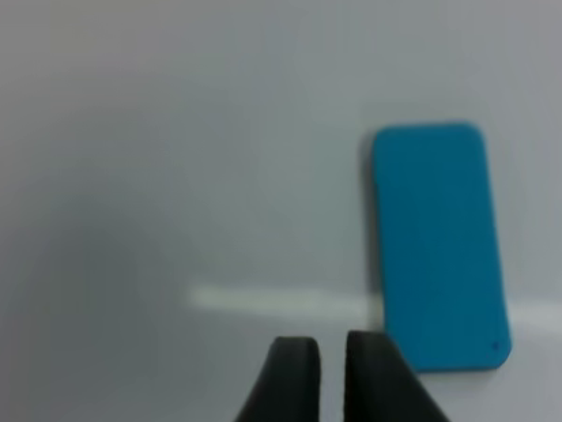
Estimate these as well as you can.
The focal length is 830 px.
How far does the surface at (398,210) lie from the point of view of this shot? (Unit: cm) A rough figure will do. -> About 39 cm from the camera.
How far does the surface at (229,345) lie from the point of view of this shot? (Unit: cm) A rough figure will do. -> About 39 cm from the camera.
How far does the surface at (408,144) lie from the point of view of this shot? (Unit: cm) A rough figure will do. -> About 40 cm from the camera.
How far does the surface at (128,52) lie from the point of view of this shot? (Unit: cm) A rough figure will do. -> About 46 cm from the camera.
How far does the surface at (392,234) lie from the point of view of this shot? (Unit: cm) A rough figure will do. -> About 39 cm from the camera.
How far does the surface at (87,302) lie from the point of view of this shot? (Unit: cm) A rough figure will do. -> About 40 cm from the camera.
